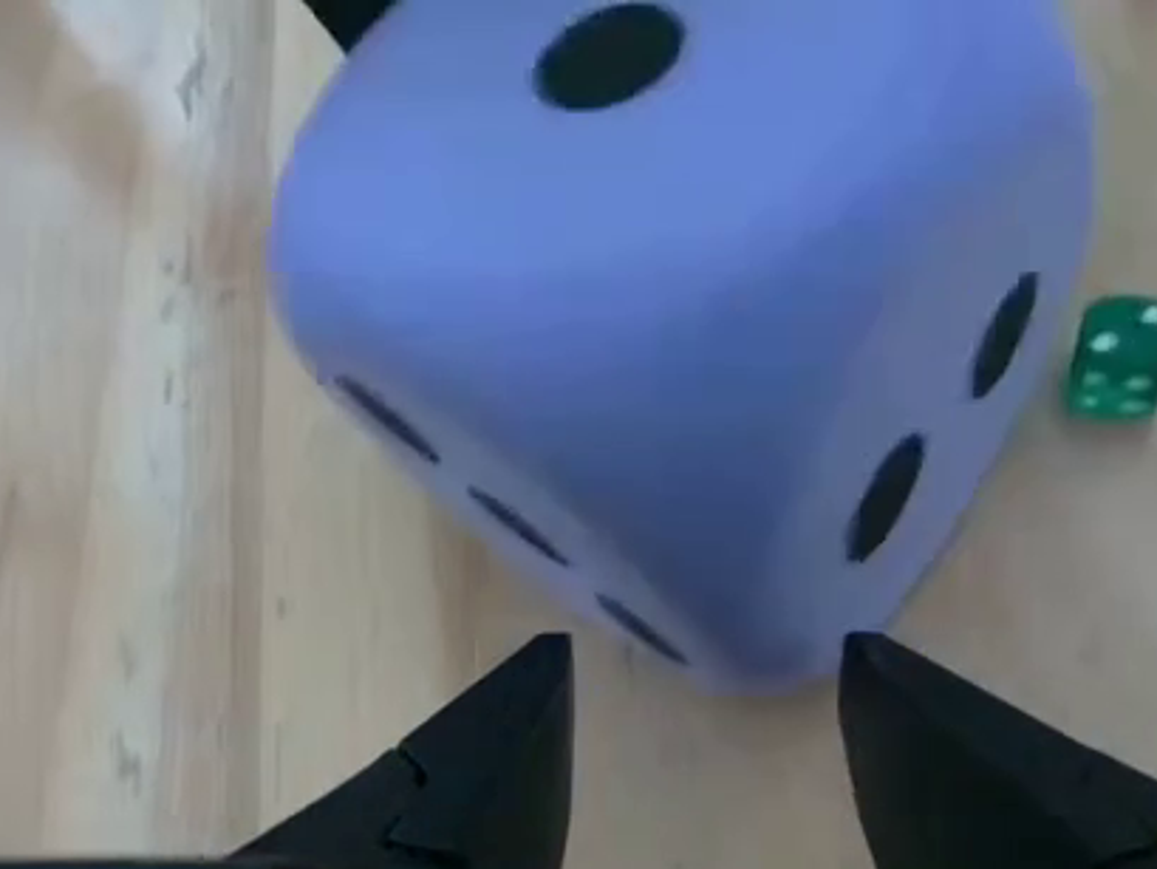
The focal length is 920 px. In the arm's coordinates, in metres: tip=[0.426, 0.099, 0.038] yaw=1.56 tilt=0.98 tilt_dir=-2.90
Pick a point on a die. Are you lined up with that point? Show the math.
Die: pixel (680, 338)
Spot straight below the gripper: (705, 675)
Error right in the picture ≈ 0.011 m, after correcting for the viewing angle (in raw pixels, the point is left of the landing spot)
Error up in the picture ≈ 0.013 m
Picture right, in the arm's axes = (cos(yaw), sin(yaw)) = (cos(1.56), sin(1.56)) = (0.011, 1.000)
Picture up, in the arm's axes = (-sin(yaw), cos(yaw)) = (-1.000, 0.011)
Move = error right × picture right + error up × picture up = 0.011 × (0.011, 1.000) + 0.013 × (-1.000, 0.011) = (-0.013, 0.011) m
New position = tip + move = (0.426, 0.099) + (-0.013, 0.011) = (0.413, 0.110) m
Distance to move = √((-0.013)² + 0.011²) = 0.017 m
Lined up (within 0.02 m)? 0.017 < 0.02, so yes
